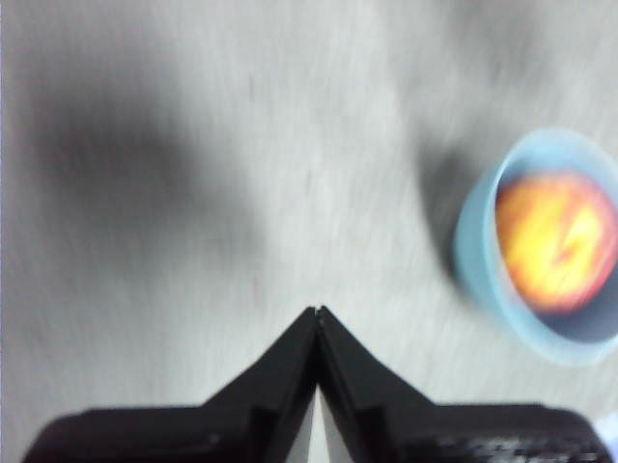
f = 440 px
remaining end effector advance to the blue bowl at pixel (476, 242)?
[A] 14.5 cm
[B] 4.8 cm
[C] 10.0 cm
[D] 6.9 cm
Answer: C
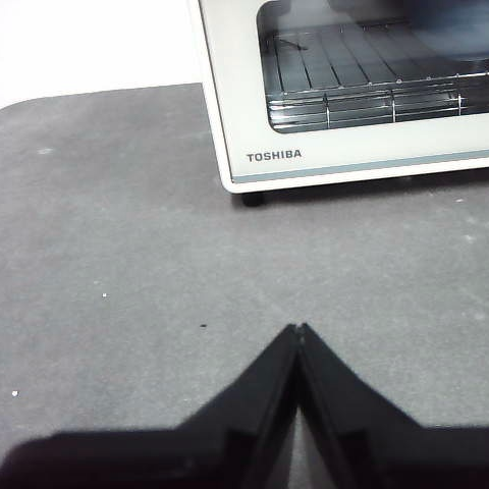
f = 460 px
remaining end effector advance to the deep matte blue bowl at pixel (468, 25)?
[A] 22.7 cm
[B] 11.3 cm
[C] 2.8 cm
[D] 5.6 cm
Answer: A
